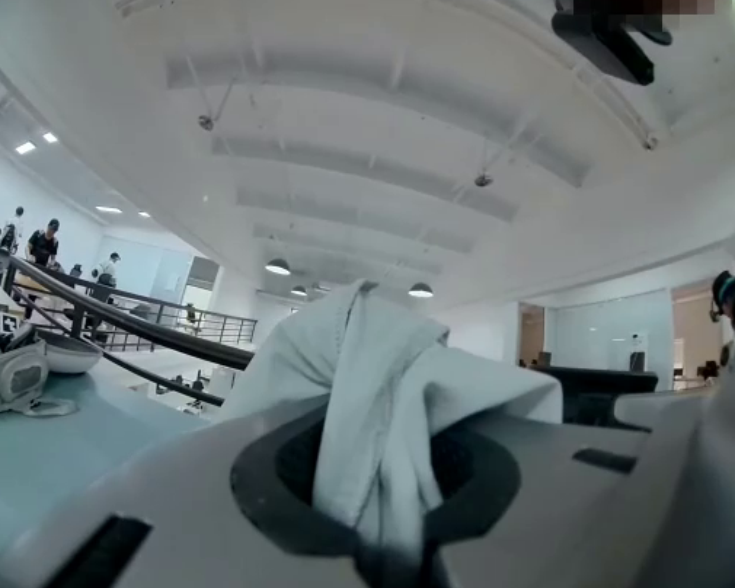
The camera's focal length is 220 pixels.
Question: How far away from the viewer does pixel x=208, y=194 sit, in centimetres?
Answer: 349.2

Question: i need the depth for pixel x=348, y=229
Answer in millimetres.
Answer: 4948

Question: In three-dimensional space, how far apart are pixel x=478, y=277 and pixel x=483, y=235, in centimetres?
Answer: 100.7

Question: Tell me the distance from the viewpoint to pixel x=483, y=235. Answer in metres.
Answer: 4.538

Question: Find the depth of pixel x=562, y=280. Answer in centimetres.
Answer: 267.4

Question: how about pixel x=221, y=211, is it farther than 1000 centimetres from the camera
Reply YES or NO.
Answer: NO.

